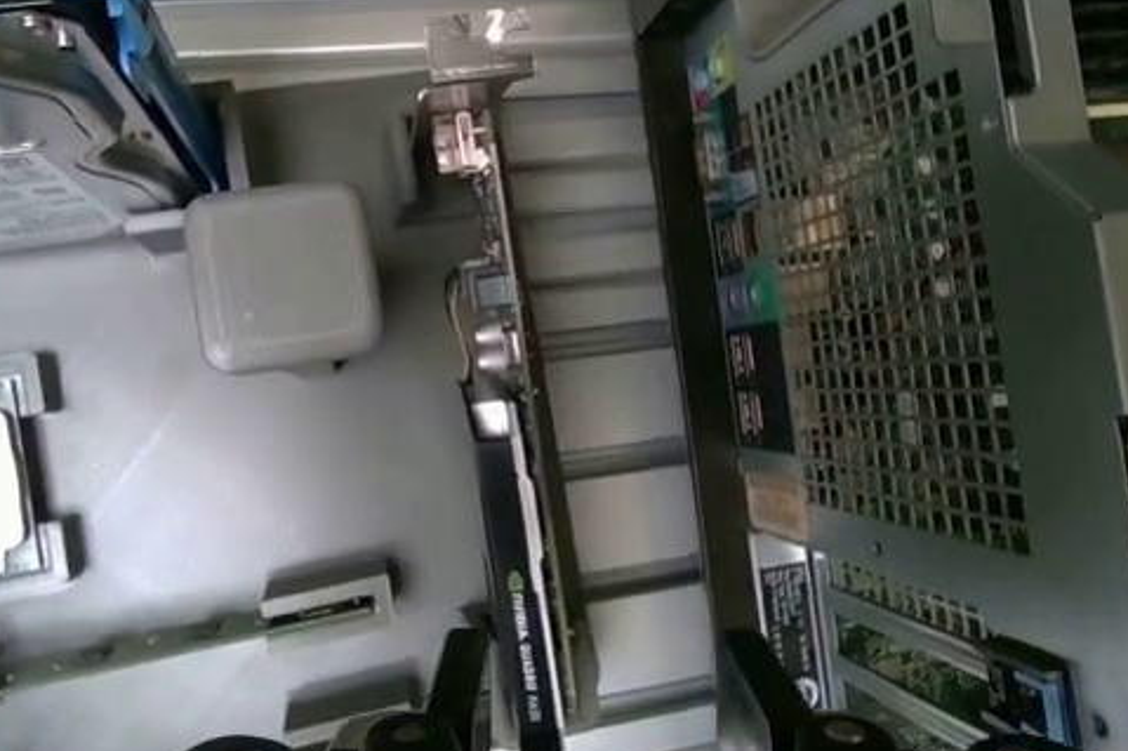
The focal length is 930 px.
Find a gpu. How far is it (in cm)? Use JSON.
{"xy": [519, 542], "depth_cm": 21.1}
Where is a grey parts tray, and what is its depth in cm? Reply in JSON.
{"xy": [255, 486], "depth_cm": 27.6}
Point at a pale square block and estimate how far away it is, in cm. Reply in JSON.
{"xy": [279, 274], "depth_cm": 14.8}
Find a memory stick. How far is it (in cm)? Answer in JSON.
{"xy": [88, 646], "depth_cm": 26.2}
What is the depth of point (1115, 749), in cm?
15.2
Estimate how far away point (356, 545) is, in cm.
28.0
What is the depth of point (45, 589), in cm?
26.0
